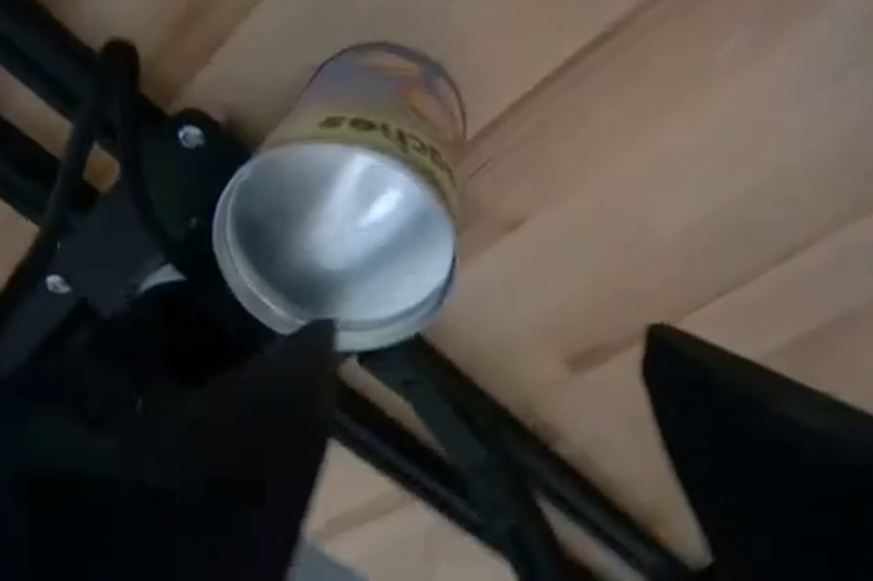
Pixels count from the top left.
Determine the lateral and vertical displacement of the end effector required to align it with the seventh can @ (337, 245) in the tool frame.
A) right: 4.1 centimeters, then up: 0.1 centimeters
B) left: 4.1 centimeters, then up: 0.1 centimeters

B)

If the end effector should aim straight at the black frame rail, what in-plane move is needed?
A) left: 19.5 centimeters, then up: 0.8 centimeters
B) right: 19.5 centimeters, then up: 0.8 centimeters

A)

